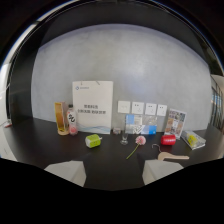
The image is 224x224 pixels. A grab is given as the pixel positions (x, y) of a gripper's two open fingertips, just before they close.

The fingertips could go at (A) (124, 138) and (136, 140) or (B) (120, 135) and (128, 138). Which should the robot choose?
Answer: B

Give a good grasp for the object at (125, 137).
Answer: [[119, 136], [129, 138]]

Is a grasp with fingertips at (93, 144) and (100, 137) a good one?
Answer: No

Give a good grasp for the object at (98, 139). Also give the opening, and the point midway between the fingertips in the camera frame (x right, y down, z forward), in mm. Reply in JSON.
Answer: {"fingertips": [[85, 144], [101, 142]], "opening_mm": 86, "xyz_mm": [-100, 167, 446]}

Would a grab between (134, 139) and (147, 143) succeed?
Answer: Yes

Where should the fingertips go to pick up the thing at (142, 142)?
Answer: [[135, 139], [146, 142]]

